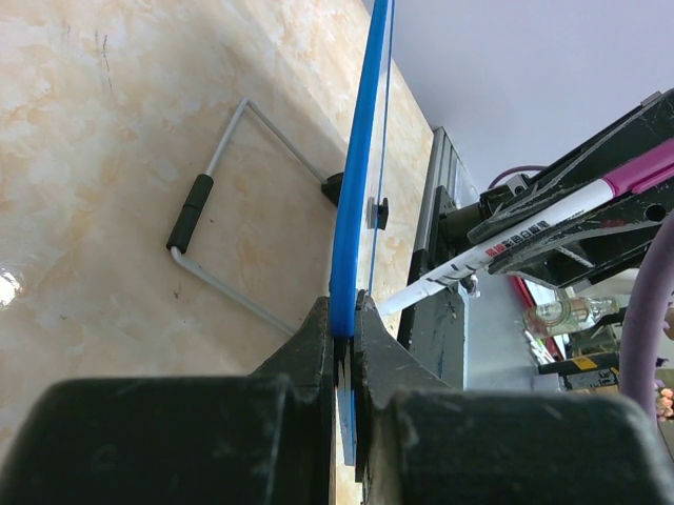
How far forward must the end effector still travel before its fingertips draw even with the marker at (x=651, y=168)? Around 6.2 centimetres forward.
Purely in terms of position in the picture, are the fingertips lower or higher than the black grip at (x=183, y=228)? The fingertips are lower in the picture.
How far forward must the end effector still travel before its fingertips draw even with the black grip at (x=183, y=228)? Around 7.2 centimetres forward.
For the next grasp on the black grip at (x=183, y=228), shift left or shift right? Left!
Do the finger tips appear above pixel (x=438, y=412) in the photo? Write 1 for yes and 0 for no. 1.
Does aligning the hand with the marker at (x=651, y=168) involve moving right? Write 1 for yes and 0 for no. 1
